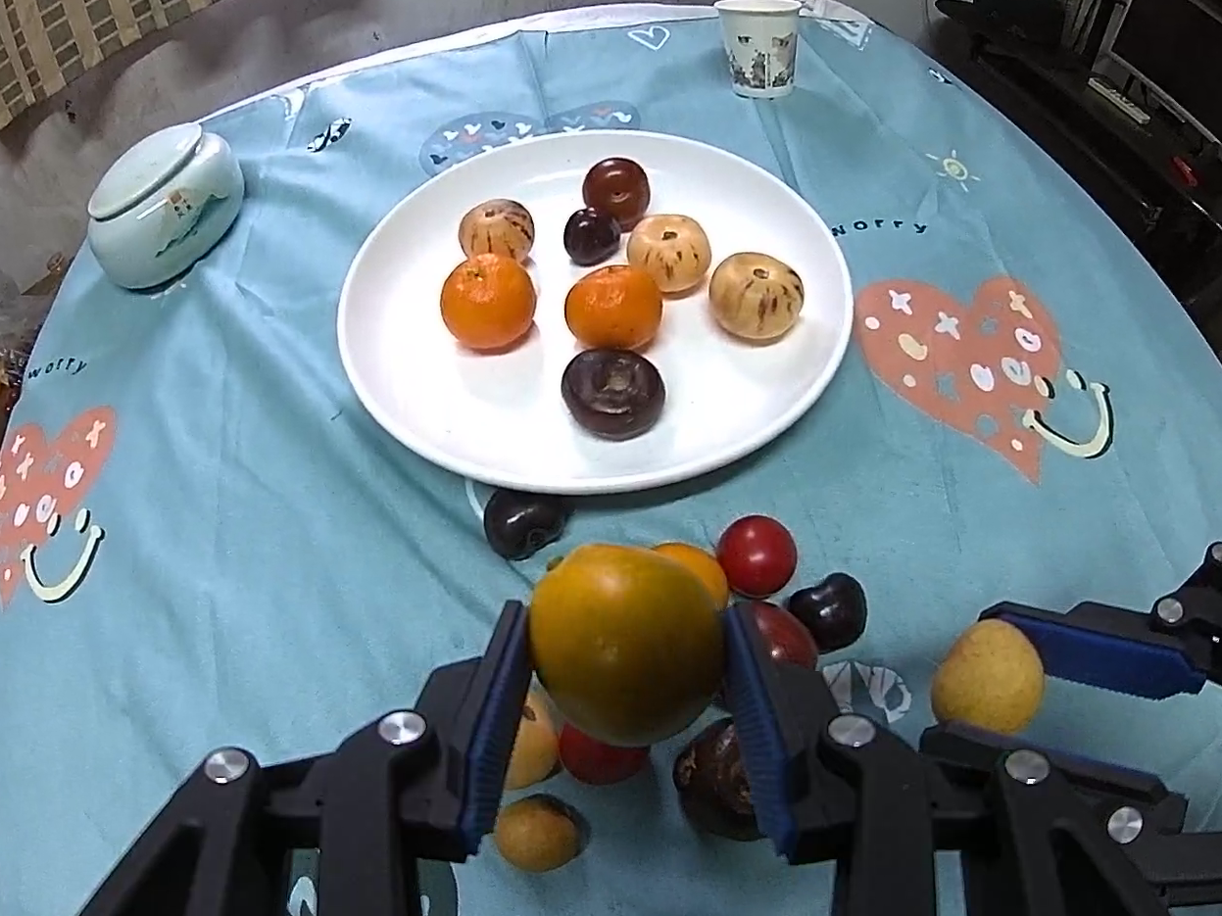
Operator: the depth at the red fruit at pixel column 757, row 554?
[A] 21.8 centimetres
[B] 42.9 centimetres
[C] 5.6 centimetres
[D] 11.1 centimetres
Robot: [A]
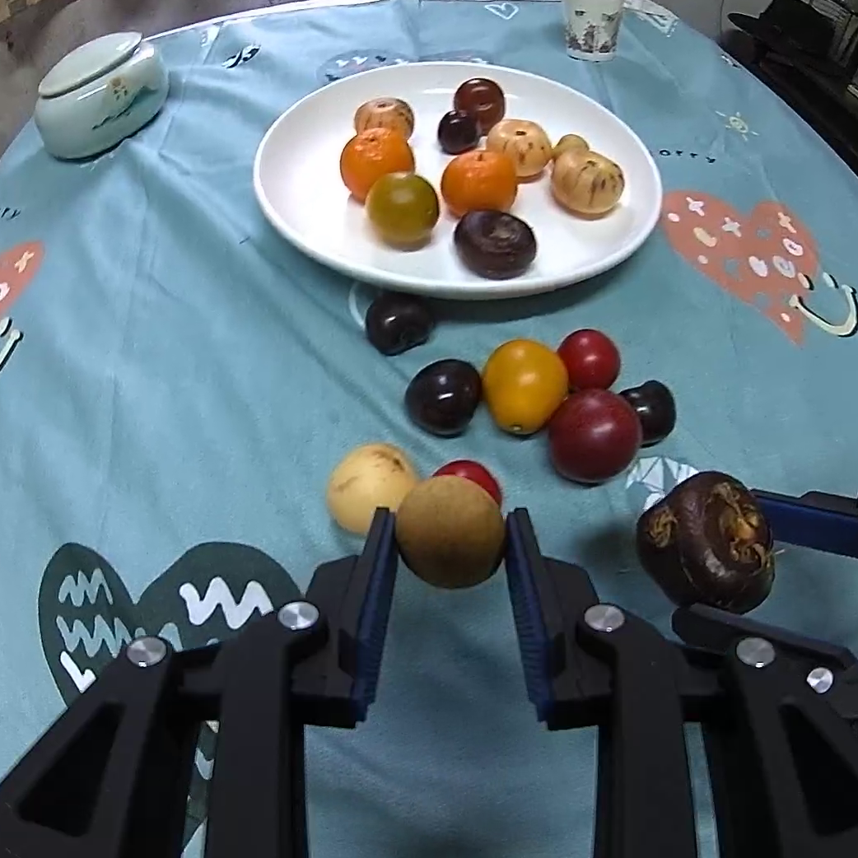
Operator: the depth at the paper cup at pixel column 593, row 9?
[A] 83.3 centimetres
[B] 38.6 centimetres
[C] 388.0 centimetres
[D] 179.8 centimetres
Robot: [B]
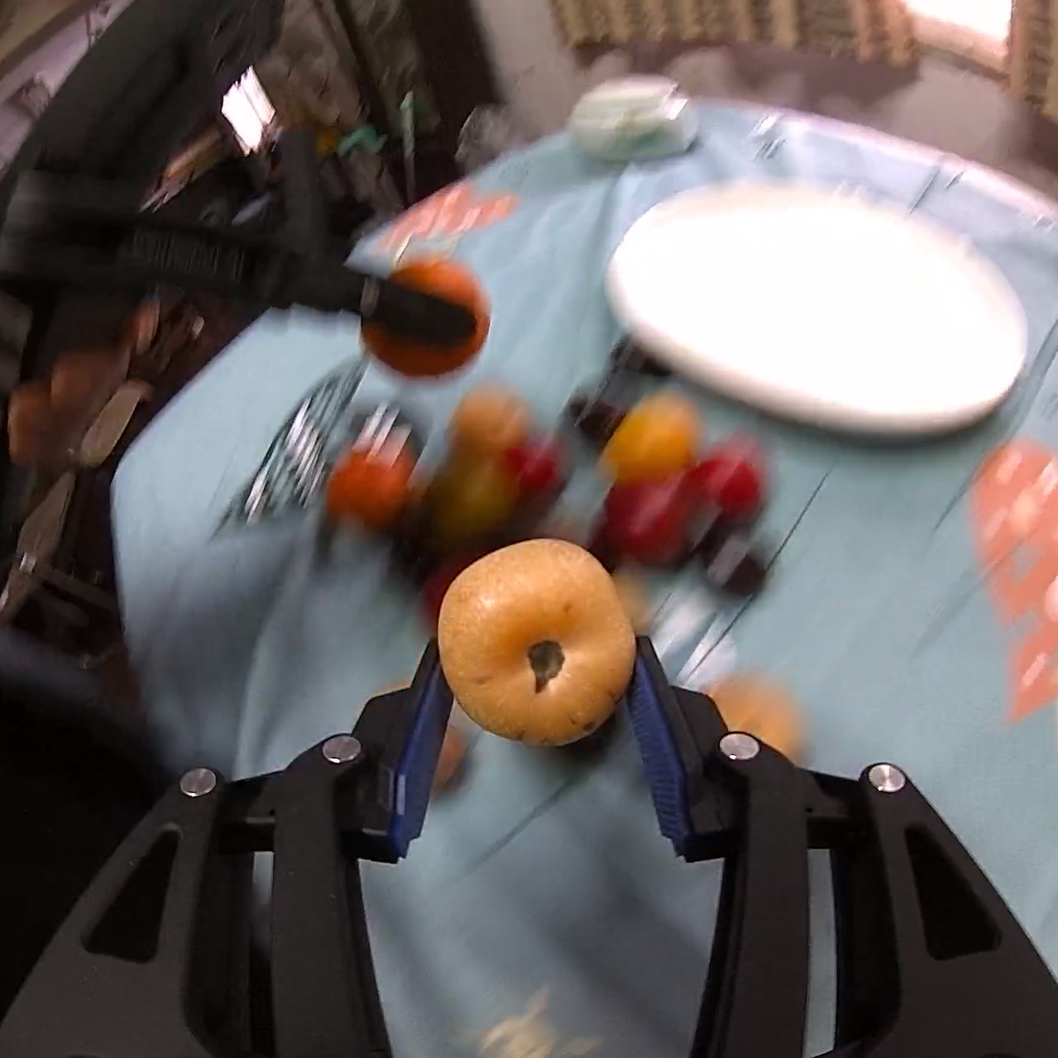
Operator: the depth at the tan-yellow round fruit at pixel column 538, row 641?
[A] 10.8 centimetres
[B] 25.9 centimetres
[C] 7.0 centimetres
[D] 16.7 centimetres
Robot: [A]
